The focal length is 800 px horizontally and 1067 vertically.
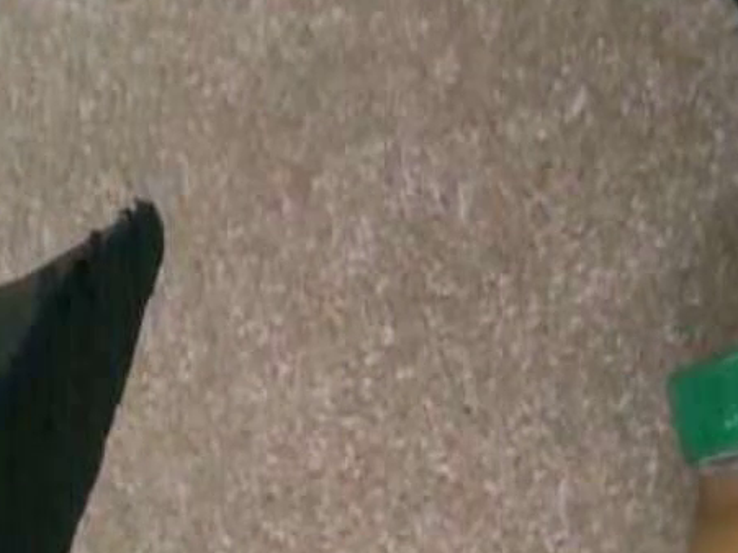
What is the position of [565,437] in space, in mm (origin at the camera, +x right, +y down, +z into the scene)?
(60, 37, 243)

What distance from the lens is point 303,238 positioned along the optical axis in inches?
10.35

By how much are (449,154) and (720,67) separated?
0.09 metres

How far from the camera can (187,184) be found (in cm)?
27.1

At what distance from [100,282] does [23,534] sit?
3.0 cm

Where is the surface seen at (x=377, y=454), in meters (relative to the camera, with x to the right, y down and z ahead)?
(0.003, 0.041, 0.252)

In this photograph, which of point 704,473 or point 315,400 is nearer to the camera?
point 704,473

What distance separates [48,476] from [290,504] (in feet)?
0.52

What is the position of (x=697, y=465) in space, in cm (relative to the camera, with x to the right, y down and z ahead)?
(8.6, 3.7, 20.5)

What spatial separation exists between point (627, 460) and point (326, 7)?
0.15 m

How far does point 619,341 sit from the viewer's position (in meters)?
0.24

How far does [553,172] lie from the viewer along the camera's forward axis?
25.2 centimetres

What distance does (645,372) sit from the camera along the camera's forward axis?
24.1cm

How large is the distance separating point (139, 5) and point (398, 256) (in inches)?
4.45

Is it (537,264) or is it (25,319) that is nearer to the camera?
(25,319)

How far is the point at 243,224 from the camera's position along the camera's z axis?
10.51 inches

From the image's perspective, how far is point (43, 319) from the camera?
0.332 feet

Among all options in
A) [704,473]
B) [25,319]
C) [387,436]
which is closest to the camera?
[25,319]

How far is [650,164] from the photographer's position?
247mm

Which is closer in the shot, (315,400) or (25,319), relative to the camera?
(25,319)

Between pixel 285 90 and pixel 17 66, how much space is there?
0.317 feet

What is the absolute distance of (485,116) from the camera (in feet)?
0.84

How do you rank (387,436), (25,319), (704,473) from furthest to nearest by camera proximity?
1. (387,436)
2. (704,473)
3. (25,319)
